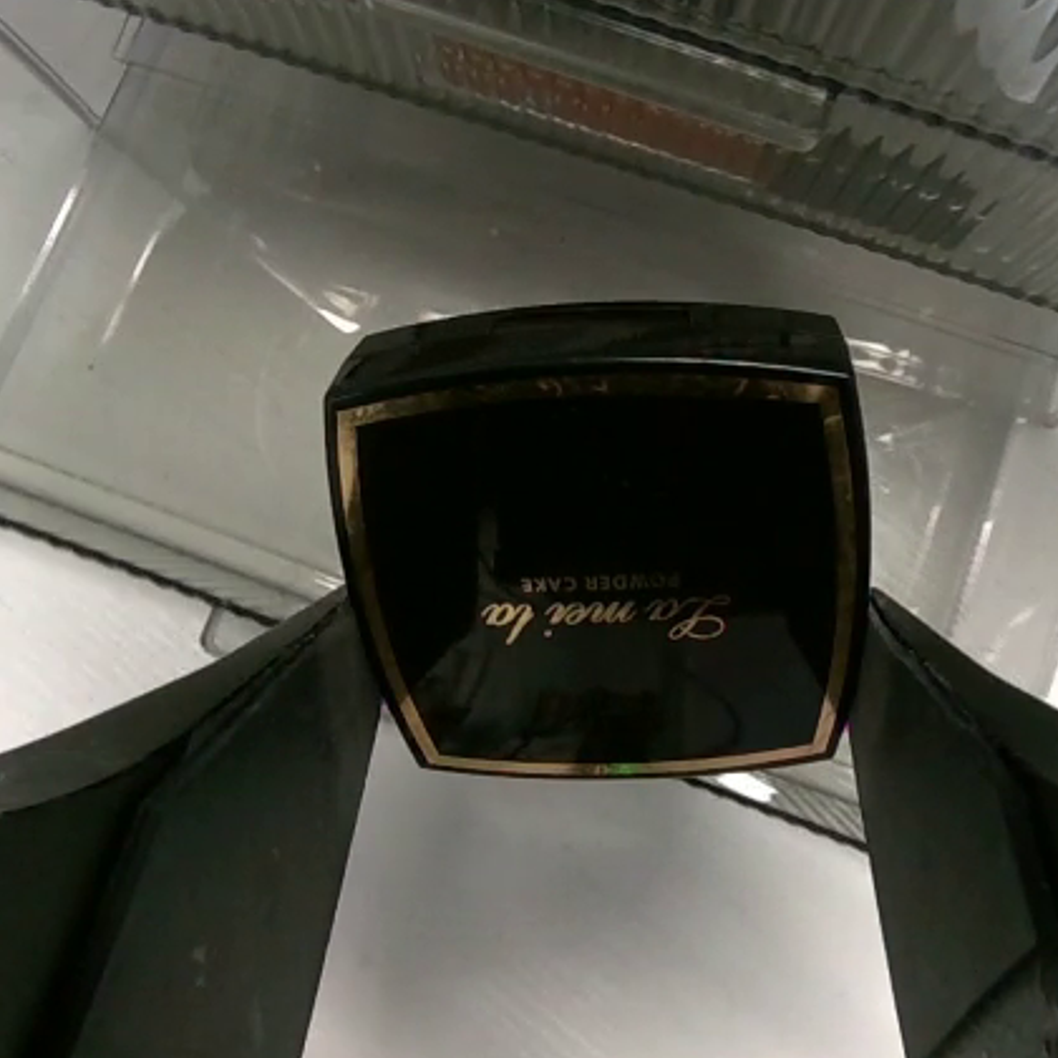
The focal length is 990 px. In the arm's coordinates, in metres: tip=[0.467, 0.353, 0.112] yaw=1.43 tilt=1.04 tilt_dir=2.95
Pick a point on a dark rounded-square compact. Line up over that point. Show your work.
Dark rounded-square compact: pixel (595, 547)
Where the gripper would land: (616, 610)
Gap right in the picture ≈ -0.003 m
Gap up in the picture ≈ 0.007 m
Picture right, in the arm's axes = (cos(yaw), sin(yaw)) = (cos(1.43), sin(1.43)) = (0.140, 0.990)
Picture up, in the arm's axes = (-sin(yaw), cos(yaw)) = (-0.990, 0.140)
Move = gap right × picture right + gap up × picture up = -0.003 × (0.140, 0.990) + 0.007 × (-0.990, 0.140) = (-0.007, -0.002) m
New position = tip + move = (0.467, 0.353) + (-0.007, -0.002) = (0.460, 0.351) m
Length of the move = √((-0.007)² + (-0.002)²) = 0.007 m
Lined up to begin with (within 0.02 m)? 0.007 < 0.02, so yes
